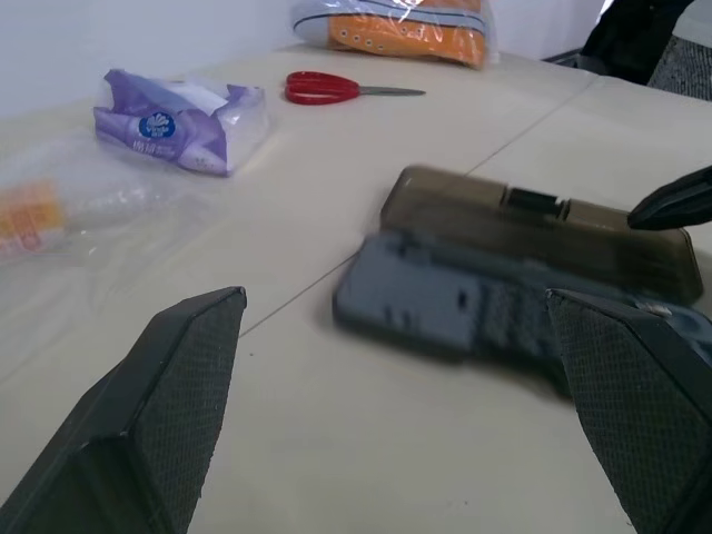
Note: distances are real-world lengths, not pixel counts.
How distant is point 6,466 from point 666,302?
331 millimetres

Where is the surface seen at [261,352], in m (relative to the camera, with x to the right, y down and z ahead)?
(-0.048, 0.040, 0.221)

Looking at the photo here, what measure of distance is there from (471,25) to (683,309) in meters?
0.540

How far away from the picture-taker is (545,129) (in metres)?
0.472

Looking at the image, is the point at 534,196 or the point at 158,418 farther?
the point at 534,196

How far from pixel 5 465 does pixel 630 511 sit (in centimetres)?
21.4

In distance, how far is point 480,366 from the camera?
21.8cm

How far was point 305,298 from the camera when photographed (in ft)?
0.823

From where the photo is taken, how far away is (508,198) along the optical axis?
0.321 metres

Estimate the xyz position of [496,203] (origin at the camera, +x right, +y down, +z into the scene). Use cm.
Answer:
(10.4, -5.2, 32.3)

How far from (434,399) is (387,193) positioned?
18.6cm

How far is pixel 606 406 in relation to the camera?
0.078 meters

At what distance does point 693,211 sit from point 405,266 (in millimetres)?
177

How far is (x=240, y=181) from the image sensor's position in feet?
1.136

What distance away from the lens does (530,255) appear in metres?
0.281

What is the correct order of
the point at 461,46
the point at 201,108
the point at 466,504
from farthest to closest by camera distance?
1. the point at 461,46
2. the point at 201,108
3. the point at 466,504

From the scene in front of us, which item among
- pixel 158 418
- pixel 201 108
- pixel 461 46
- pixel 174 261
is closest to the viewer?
pixel 158 418

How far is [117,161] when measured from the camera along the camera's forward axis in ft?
1.112

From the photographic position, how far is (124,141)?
347 millimetres

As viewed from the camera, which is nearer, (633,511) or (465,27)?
(633,511)

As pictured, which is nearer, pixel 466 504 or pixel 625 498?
pixel 625 498

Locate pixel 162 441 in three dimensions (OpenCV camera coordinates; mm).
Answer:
(-28, 24, 62)

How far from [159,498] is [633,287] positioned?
27.9cm
